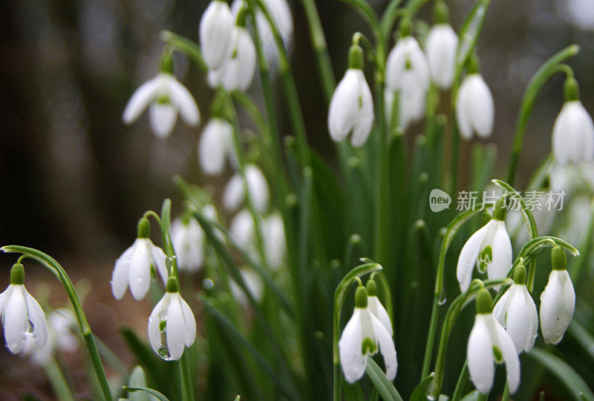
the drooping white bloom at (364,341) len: 2.9 cm
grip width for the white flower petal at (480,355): 0.7 cm
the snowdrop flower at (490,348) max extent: 3.1 cm
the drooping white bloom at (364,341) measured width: 1.7 cm
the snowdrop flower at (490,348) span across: 1.4 cm
